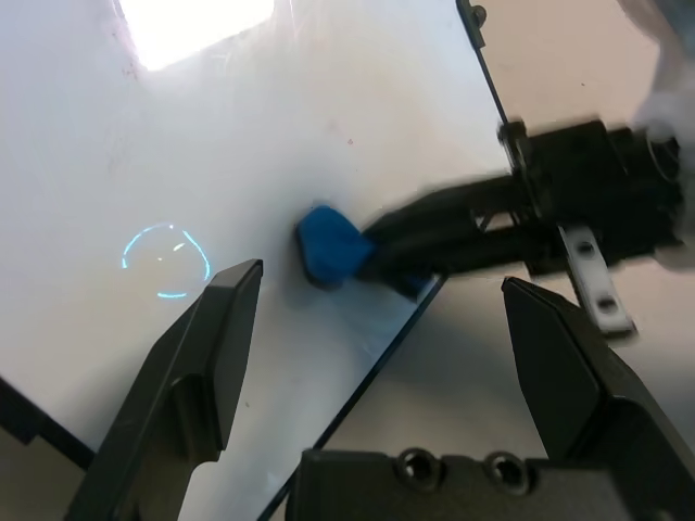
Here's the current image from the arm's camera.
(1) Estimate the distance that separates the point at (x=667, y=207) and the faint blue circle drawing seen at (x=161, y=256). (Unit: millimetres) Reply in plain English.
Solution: The direct distance between the point at (x=667, y=207) and the faint blue circle drawing seen at (x=161, y=256) works out to 197 millimetres.
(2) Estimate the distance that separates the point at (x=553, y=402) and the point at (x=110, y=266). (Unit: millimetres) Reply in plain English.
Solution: The direct distance between the point at (x=553, y=402) and the point at (x=110, y=266) works out to 159 millimetres.
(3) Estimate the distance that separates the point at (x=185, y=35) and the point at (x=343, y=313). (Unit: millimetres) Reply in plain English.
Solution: The direct distance between the point at (x=185, y=35) and the point at (x=343, y=313) works out to 157 millimetres.
